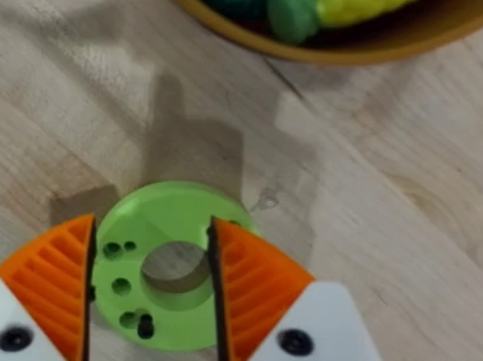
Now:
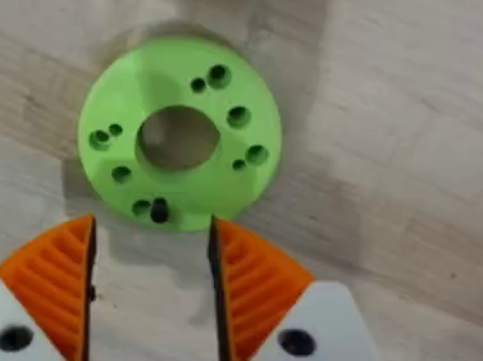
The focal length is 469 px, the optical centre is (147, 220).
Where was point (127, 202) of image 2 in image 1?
[116, 311]
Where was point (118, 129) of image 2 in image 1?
[132, 246]
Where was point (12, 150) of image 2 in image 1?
[20, 232]
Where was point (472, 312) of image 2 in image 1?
out of view
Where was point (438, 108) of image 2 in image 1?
[385, 298]
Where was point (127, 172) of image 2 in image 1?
[126, 285]
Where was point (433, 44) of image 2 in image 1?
[392, 250]
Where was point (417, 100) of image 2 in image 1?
[371, 288]
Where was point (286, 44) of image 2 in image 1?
[285, 216]
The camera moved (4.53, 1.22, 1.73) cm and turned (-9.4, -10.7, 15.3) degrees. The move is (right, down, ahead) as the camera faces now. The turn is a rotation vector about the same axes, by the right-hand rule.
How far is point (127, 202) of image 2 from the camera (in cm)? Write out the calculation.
In image 1: (116, 311)
Lens distortion: small
Corrected for the turn = (116, 311) rotated by (9.4, 10.7, -15.3) degrees = (218, 227)
Disparity in x = 218 − 127 = 91 px
Pixels from centre = 218 − 147 = 71 px
Depth = (focal length × move right − pixels from centre × move ahead) ÷ disparity = (469 × 4.53 − 71 × 1.73) ÷ 91 = (2124.57 − 122.83) ÷ 91 = 2001.74 ÷ 91 = 22.0 cm
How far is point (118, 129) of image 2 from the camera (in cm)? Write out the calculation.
In image 1: (132, 246)
Lens distortion: small
Corrected for the turn = (132, 246) rotated by (9.4, 10.7, -15.3) degrees = (217, 161)
Disparity in x = 217 − 118 = 99 px
Pixels from centre = 217 − 147 = 70 px
Depth = (focal length × move right − pixels from centre × move ahead) ÷ disparity = (469 × 4.53 − 70 × 1.73) ÷ 99 = (2124.57 − 121.1) ÷ 99 = 2003.47 ÷ 99 = 20.2 cm
